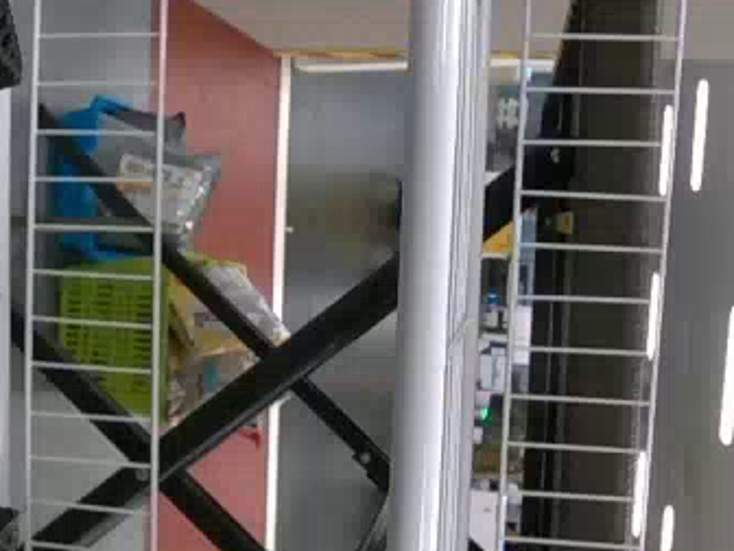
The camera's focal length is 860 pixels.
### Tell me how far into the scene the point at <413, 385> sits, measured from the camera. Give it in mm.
201 millimeters

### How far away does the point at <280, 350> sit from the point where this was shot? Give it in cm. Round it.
64 centimeters

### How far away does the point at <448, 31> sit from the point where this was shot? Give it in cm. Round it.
19 centimeters

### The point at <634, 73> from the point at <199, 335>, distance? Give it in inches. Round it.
34 inches

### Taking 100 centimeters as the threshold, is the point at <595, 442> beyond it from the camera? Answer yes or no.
no

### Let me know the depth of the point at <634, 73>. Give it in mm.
432 millimeters

